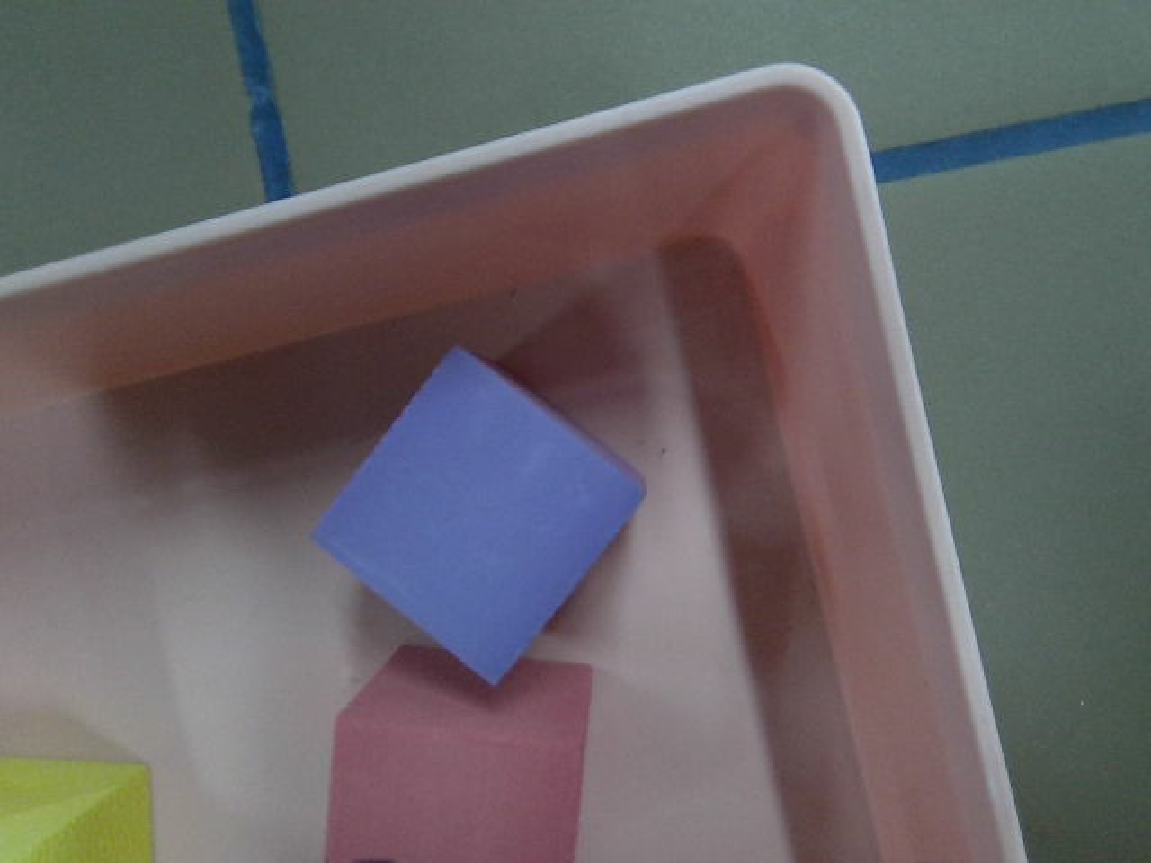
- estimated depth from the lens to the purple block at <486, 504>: 208 millimetres.
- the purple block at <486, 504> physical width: 61 millimetres.
